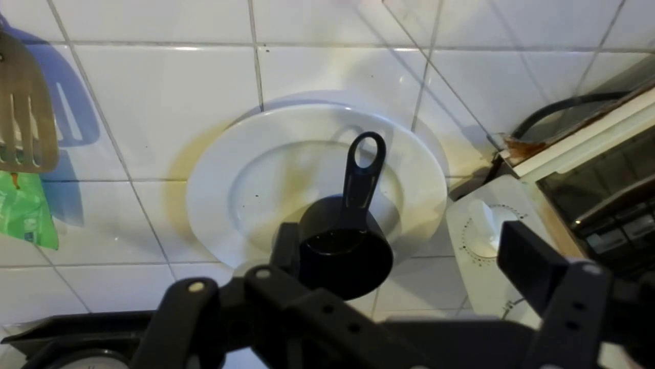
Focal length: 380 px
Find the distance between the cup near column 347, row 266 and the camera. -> approximately 35.0 centimeters
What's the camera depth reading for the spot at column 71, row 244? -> approximately 35.5 centimeters
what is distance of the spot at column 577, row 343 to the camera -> approximately 7.7 centimeters
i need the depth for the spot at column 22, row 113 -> approximately 23.4 centimeters
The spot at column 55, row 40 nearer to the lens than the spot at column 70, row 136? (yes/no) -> yes
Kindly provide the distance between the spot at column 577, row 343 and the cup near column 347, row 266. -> approximately 27.8 centimeters
